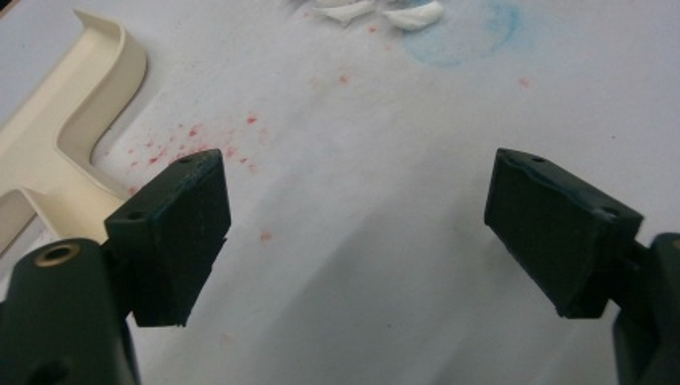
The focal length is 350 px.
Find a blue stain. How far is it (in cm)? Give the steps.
Pixel: (475, 28)
Endpoints: (404, 33), (514, 33)
Apparent size = 514 - 404 = 110 px
Real size: about 4.4 cm
Depth = focal length * real size / apparent size = 350 * 4.4 / 110 = 14.0 cm
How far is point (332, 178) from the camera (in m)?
0.134
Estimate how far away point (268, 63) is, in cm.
17.3
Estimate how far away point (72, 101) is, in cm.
21.4
